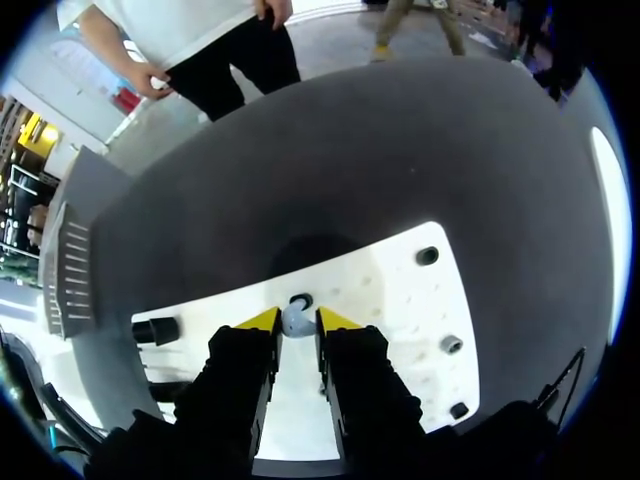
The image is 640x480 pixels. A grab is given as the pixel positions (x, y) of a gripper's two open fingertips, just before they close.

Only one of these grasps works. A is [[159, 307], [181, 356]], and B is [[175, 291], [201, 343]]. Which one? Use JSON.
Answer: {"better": "A", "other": "misses"}

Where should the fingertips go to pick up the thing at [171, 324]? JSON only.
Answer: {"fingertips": [[173, 293], [175, 364]]}

